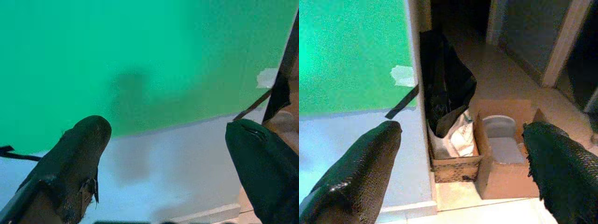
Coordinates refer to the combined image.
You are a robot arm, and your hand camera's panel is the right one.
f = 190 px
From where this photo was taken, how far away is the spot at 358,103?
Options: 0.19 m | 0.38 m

0.38 m

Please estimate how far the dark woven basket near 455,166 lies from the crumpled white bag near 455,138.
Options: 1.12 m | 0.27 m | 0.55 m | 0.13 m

0.13 m

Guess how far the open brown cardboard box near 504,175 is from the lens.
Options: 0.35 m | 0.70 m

0.70 m

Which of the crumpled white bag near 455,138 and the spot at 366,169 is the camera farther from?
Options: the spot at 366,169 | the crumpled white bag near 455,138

the crumpled white bag near 455,138

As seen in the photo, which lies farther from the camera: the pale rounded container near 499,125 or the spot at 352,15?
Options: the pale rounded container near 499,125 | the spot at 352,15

the pale rounded container near 499,125

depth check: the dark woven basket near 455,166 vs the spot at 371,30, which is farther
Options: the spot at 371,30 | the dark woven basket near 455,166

the dark woven basket near 455,166

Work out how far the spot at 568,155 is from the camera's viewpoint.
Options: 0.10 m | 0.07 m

0.07 m

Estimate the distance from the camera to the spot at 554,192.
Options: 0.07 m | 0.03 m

0.07 m

